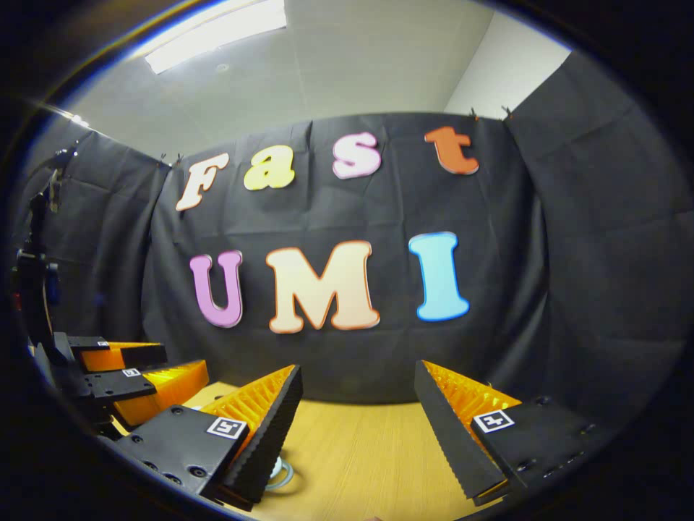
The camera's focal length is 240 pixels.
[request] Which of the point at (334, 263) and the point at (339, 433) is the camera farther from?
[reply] The point at (334, 263) is deeper.
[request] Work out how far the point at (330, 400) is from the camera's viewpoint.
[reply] Roughly 69.6 centimeters from the viewpoint.
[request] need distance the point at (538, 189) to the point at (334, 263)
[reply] roughly 92.5 centimeters
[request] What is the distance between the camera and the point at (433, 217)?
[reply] I'd estimate 77.5 centimeters.
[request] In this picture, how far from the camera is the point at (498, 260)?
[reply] Its depth is about 70.1 centimeters.
